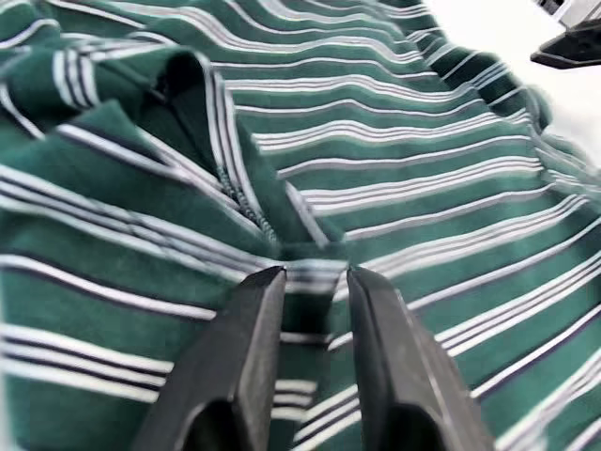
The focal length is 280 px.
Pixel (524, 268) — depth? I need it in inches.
5.8 in
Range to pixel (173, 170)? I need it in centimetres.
9.7 cm
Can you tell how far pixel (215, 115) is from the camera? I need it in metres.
0.107 m
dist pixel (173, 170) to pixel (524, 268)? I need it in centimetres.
16.9 cm
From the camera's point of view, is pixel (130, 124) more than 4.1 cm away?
Yes
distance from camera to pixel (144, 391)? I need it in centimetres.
7.8 cm
